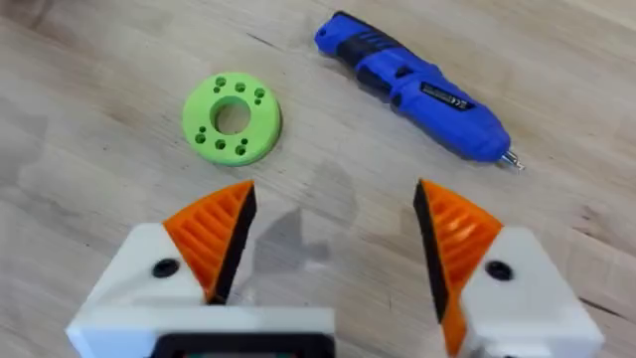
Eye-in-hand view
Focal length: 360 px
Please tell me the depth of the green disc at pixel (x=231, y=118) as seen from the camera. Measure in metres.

0.352 m

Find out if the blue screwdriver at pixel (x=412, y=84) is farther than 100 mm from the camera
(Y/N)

Y

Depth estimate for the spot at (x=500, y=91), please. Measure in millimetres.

368 mm

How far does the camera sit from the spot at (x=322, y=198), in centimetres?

34.4 cm

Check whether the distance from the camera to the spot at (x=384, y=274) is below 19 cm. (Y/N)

N

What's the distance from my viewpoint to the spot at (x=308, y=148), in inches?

13.9 in

